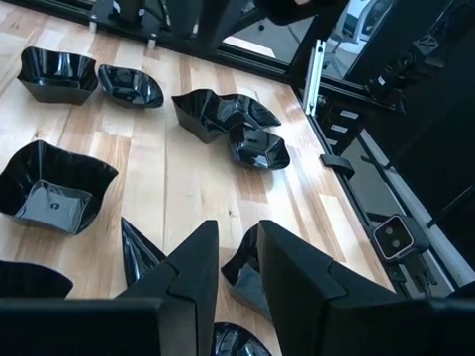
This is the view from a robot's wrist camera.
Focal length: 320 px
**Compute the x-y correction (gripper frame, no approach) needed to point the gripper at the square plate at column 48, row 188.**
left: 16.9cm and down: 5.8cm

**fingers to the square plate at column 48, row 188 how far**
26.3cm

